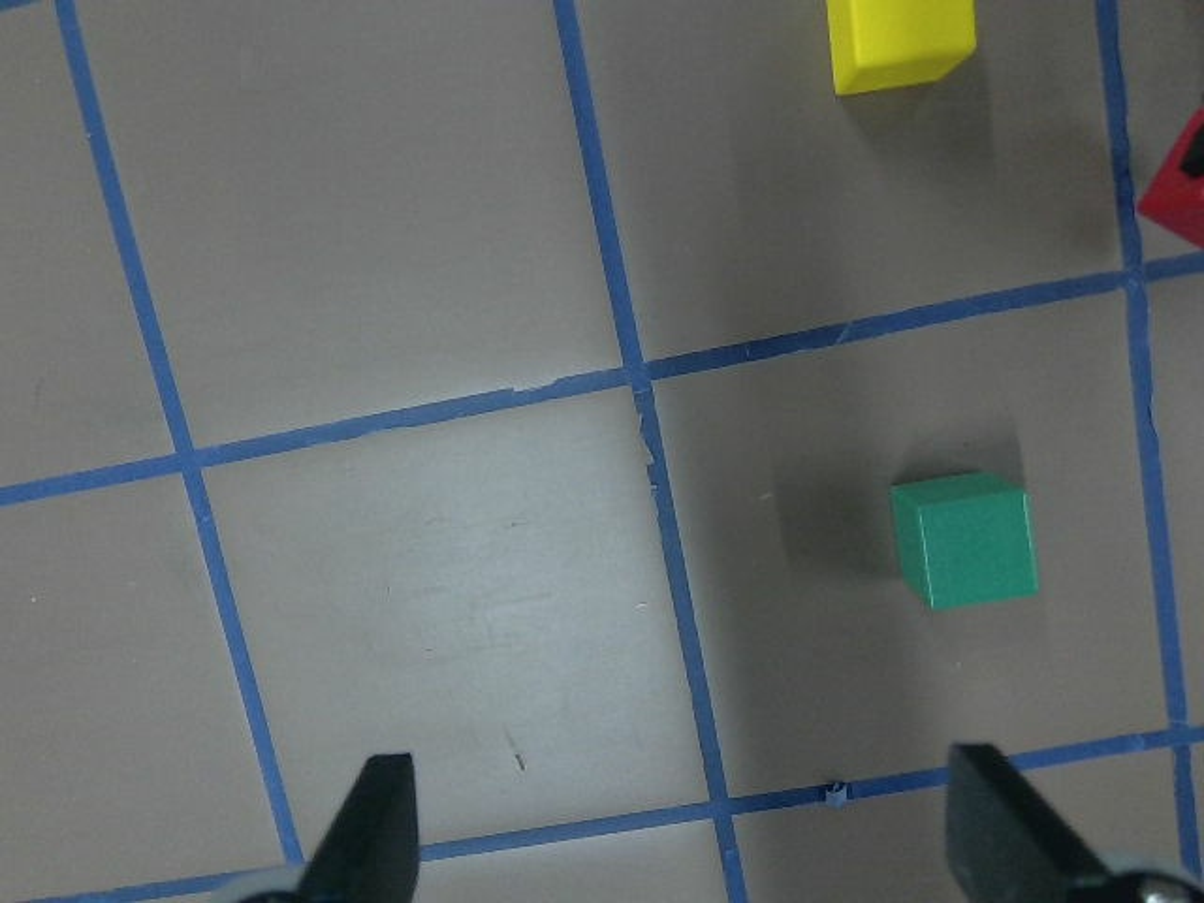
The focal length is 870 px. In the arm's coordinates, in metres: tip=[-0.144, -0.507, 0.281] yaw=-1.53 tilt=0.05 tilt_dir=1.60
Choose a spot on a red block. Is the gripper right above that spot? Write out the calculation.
Red block: at (1172, 202)
Where the gripper would land: (664, 504)
Offset right in the image ≈ 0.209 m
Offset up in the image ≈ 0.135 m
Image right, in the arm's axes = (cos(yaw), sin(yaw)) = (cos(-1.53), sin(-1.53)) = (0.041, -0.999)
Image up, in the arm's axes = (-sin(yaw), cos(yaw)) = (0.999, 0.041)
Move = offset right * image right + offset up * image up = 0.209 * (0.041, -0.999) + 0.135 * (0.999, 0.041) = (0.143, -0.203) m
Target = tip + move = (-0.144, -0.507) + (0.143, -0.203) = (-0.001, -0.710) m
Length of the move = sqrt(0.143^2 + (-0.203)^2) = 0.248 m
Lined up (within 0.02 m)? 0.248 >= 0.02, so no
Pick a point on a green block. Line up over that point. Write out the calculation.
Green block: at (964, 531)
Where the gripper would land: (664, 504)
Offset right in the image ≈ 0.134 m
Offset up in the image ≈ -0.004 m
Image right, in the arm's axes = (cos(yaw), sin(yaw)) = (cos(-1.53), sin(-1.53)) = (0.041, -0.999)
Image up, in the arm's axes = (-sin(yaw), cos(yaw)) = (0.999, 0.041)
Move = offset right * image right + offset up * image up = 0.134 * (0.041, -0.999) + (-0.004) * (0.999, 0.041) = (0.001, -0.134) m
Target = tip + move = (-0.144, -0.507) + (0.001, -0.134) = (-0.143, -0.641) m
Length of the move = sqrt(0.001^2 + (-0.134)^2) = 0.134 m
Lined up to begin with (within 0.02 m)? 0.134 >= 0.02, so no
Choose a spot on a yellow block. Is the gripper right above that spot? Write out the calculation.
Yellow block: at (888, 42)
Where the gripper would land: (664, 504)
Offset right in the image ≈ 0.094 m
Offset up in the image ≈ 0.202 m
Image right, in the arm's axes = (cos(yaw), sin(yaw)) = (cos(-1.53), sin(-1.53)) = (0.041, -0.999)
Image up, in the arm's axes = (-sin(yaw), cos(yaw)) = (0.999, 0.041)
Move = offset right * image right + offset up * image up = 0.094 * (0.041, -0.999) + 0.202 * (0.999, 0.041) = (0.206, -0.086) m
Target = tip + move = (-0.144, -0.507) + (0.206, -0.086) = (0.062, -0.593) m
Length of the move = sqrt(0.206^2 + (-0.086)^2) = 0.223 m
Lined up (within 0.02 m)? 0.223 >= 0.02, so no
